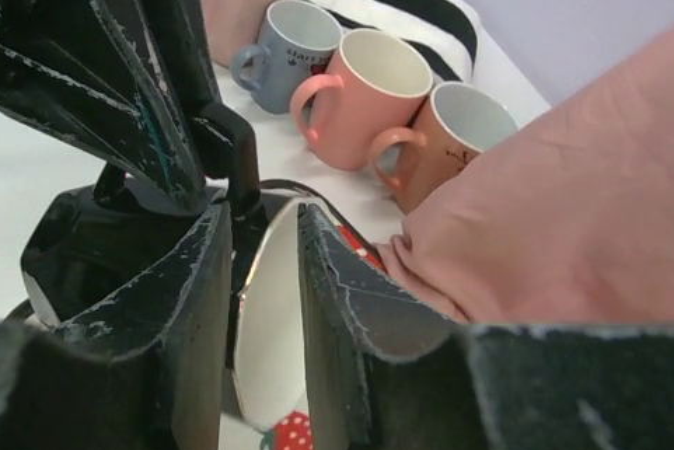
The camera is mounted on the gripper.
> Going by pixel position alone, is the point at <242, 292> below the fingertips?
Yes.
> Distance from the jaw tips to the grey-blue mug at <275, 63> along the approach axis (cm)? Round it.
That'd be 29cm.
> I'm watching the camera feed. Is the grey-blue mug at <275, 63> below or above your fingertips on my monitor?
The grey-blue mug at <275, 63> appears above the fingertips in the image.
